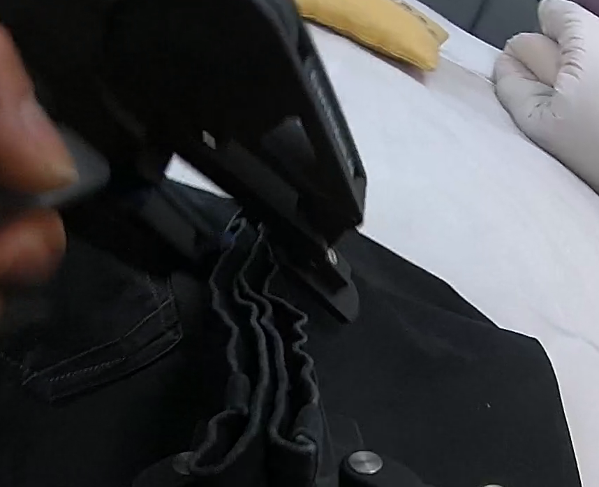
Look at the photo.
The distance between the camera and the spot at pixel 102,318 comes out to 6.9 in.
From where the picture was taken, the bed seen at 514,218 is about 20.6 in away.
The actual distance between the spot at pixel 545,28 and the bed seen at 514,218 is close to 36.9 in.
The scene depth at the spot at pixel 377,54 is 36.3 in.
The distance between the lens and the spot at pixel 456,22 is 63.2 in.
